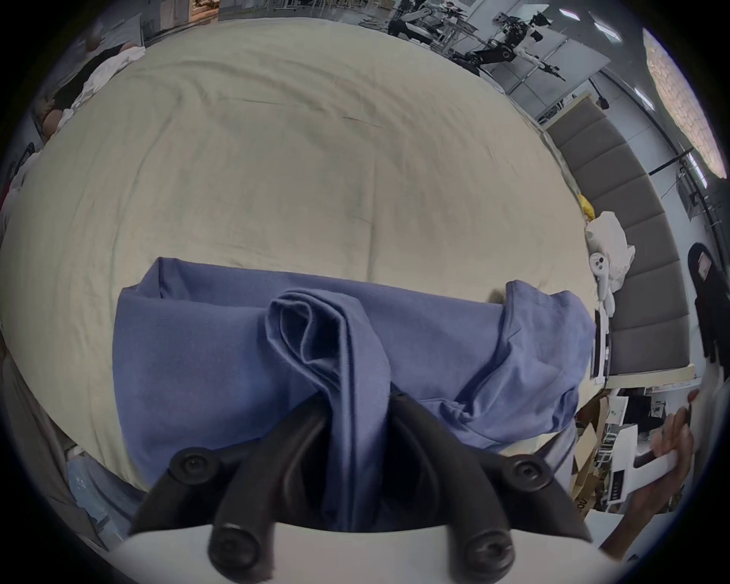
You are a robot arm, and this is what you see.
The camera is separated from the point at (441, 390) by 14.7 centimetres.
The distance separating the point at (442, 415) and the point at (239, 150) is roughly 26.1 centimetres.
The camera sees the point at (300, 135) at a depth of 14.8 centimetres.
The direct distance between the point at (333, 258) and the point at (323, 114) works out to 15.6 centimetres.
The point at (239, 150) is at a depth of 12.8 centimetres.
Looking at the point at (442, 415) and the point at (323, 114), the camera sits closer to the point at (442, 415).
